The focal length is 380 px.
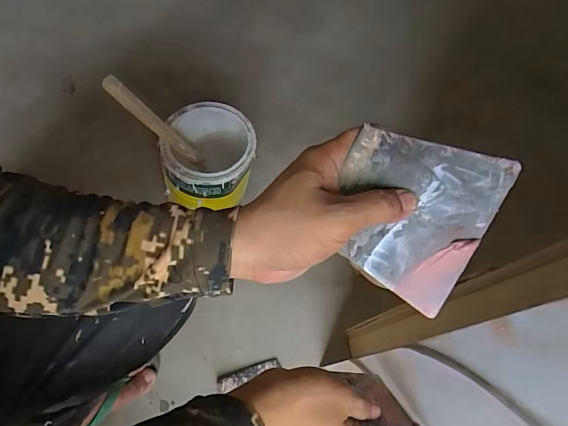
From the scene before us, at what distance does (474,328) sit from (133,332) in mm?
294

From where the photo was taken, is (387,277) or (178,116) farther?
(178,116)

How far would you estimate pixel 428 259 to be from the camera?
272mm

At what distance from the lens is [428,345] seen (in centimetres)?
42.7

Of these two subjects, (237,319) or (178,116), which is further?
(237,319)

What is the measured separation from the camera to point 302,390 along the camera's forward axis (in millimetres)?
364

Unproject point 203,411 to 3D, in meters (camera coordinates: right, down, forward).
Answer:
(-0.073, 0.176, 0.338)

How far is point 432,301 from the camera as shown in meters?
0.27

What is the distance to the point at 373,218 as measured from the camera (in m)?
0.25

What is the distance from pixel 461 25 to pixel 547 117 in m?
0.35

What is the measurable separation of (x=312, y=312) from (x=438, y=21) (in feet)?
2.94

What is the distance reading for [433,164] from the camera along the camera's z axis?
0.886ft

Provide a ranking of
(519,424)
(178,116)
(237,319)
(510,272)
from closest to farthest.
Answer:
(519,424)
(510,272)
(178,116)
(237,319)

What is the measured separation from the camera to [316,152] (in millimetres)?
262

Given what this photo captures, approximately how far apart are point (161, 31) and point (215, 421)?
1.12 metres

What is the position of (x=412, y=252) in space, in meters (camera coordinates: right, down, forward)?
(0.084, 0.026, 0.275)

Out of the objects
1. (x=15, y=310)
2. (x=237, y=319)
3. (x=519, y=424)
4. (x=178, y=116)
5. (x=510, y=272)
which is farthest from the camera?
(x=237, y=319)

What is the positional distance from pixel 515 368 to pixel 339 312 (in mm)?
448

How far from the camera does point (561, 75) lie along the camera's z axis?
3.806ft

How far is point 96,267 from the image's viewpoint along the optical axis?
0.823ft

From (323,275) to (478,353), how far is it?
0.42 meters

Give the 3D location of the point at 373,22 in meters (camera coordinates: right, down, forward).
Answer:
(0.237, -0.527, 1.087)

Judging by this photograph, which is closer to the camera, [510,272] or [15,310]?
[15,310]
